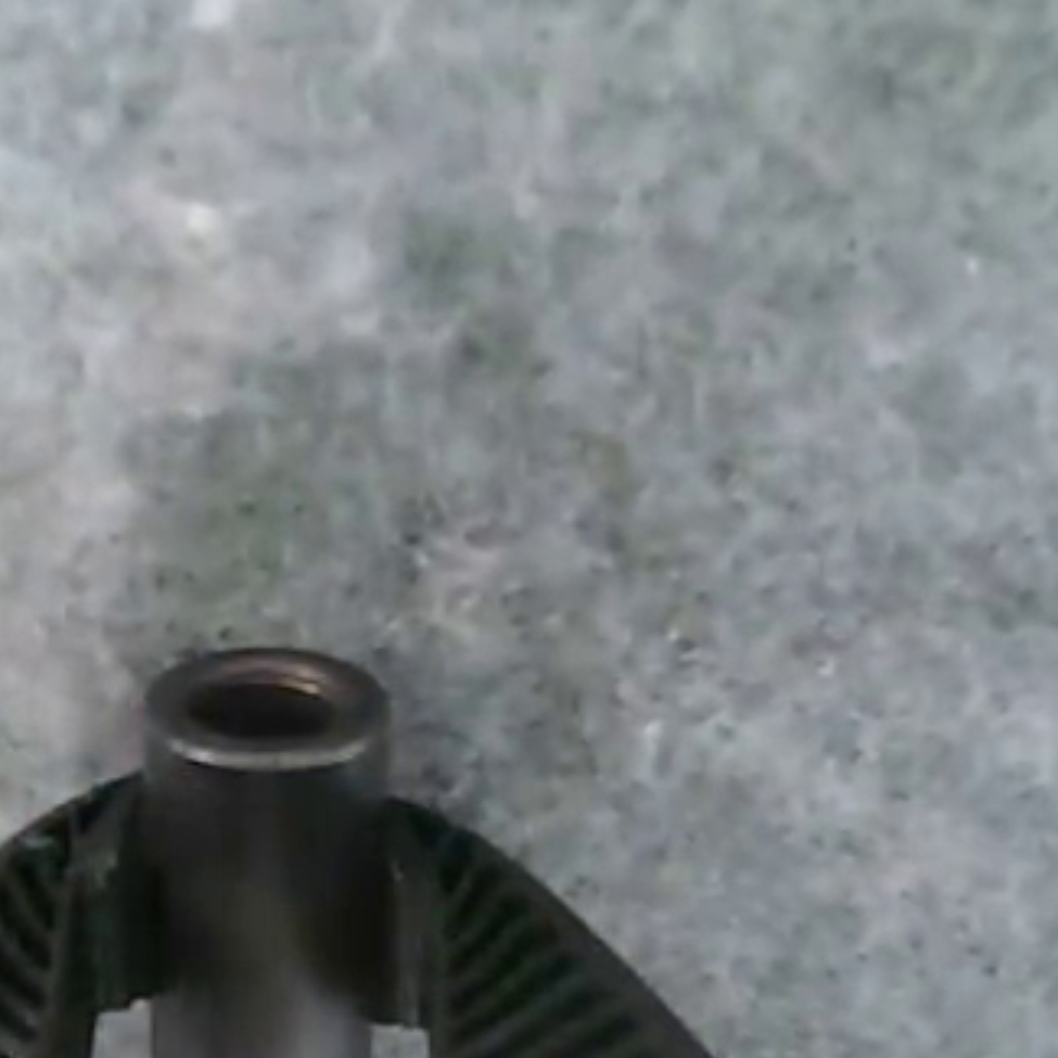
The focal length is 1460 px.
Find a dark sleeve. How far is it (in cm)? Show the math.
Location: (268, 955)
Endpoints: (151, 895), (392, 895)
Apparent span = 392 - 151 = 241 px
True span ≈ 1.9 cm
Depth = focal length · true span / apparent span = 1460 · 1.9 / 241 = 11.5 cm
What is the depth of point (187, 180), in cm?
11.0
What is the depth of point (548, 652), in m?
0.120
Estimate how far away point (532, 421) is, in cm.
11.6
